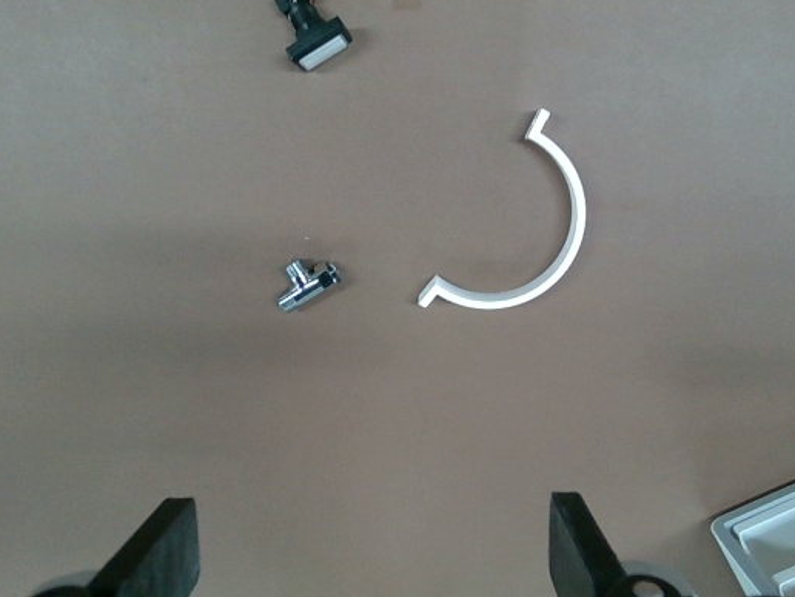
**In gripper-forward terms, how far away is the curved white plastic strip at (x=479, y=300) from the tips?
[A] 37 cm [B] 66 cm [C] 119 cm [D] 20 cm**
[A] 37 cm

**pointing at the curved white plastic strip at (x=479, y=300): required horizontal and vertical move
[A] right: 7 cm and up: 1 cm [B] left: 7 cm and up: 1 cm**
[A] right: 7 cm and up: 1 cm

